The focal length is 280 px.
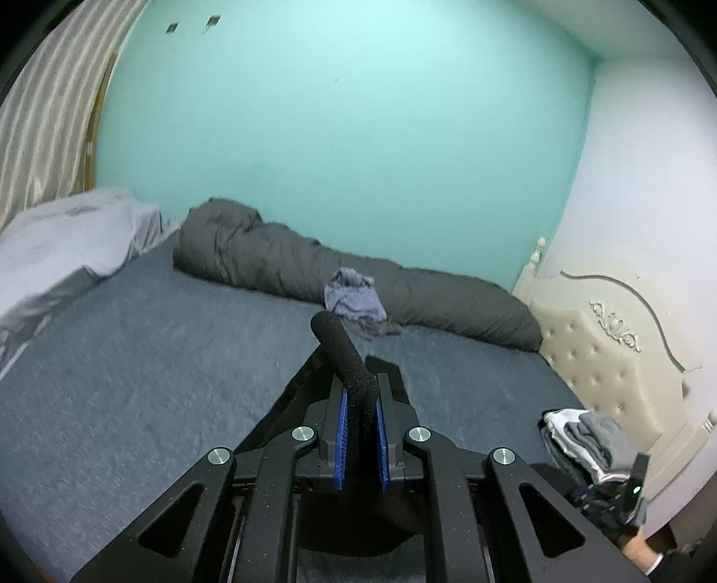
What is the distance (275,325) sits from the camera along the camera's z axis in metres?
0.828

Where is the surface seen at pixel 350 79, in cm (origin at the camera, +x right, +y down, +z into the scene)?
(-3.9, -102.8, 95.0)

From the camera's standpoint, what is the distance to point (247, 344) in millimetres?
707

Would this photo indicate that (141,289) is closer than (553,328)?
Yes

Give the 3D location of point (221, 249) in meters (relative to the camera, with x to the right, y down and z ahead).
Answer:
(-0.493, -0.194, 0.882)

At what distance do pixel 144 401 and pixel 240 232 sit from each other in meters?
0.719

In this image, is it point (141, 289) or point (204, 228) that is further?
point (204, 228)

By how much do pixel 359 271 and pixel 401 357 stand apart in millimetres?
380

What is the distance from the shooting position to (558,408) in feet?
2.766

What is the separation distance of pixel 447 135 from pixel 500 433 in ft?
4.105

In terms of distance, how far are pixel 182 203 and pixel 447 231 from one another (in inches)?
54.80

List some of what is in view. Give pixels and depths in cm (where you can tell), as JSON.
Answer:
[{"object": "cream headboard", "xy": [605, 359]}, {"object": "crumpled grey-blue garment", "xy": [354, 298], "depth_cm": 101.4}, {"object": "pale pillow", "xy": [67, 242]}]

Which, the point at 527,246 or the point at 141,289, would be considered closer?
the point at 141,289

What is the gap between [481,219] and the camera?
1.246 m

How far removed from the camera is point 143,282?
0.724 meters

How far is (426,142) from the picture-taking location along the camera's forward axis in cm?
109.1

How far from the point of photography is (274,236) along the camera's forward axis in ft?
3.345

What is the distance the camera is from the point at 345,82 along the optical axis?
958 millimetres
